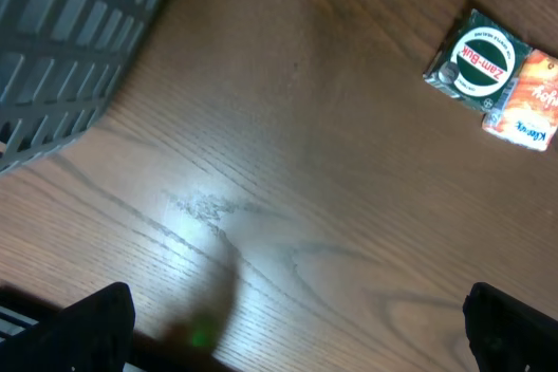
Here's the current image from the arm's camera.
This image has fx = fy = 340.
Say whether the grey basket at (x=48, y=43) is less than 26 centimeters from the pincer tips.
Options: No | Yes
Yes
